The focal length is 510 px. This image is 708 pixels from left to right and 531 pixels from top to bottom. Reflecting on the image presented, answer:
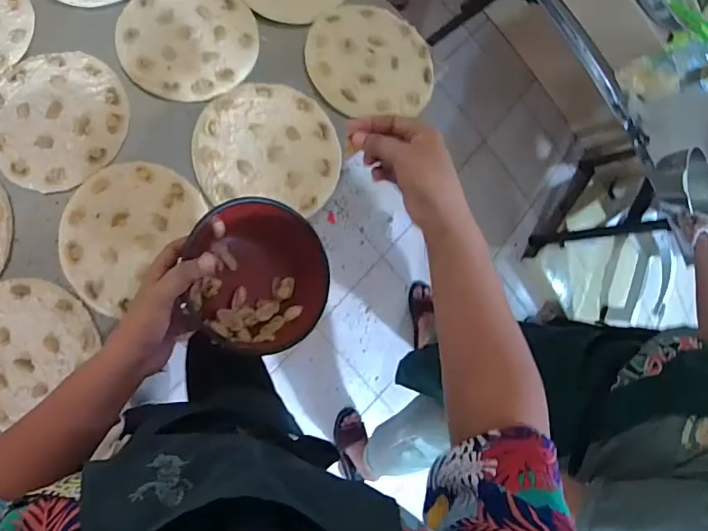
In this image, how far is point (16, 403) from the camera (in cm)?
50.8

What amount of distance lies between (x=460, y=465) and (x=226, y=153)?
0.480 meters

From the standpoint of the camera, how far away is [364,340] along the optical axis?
149.9cm

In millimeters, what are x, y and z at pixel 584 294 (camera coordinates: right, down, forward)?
(887, 100, 1782)

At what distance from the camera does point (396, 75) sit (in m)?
0.728

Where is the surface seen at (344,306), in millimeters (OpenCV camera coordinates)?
(-26, 118, 1464)

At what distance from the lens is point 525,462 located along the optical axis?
0.348 meters

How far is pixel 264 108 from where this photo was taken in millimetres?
663

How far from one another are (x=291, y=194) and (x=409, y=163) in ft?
0.868

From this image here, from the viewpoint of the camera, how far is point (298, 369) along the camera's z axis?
140.3 cm

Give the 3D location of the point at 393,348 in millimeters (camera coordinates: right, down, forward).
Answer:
(125, 252, 1542)

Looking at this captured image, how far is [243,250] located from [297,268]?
0.193 ft

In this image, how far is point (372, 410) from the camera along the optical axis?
4.952 feet

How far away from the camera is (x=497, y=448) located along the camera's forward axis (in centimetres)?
37.7

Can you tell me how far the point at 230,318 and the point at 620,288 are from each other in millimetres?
1756

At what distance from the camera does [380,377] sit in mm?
1526
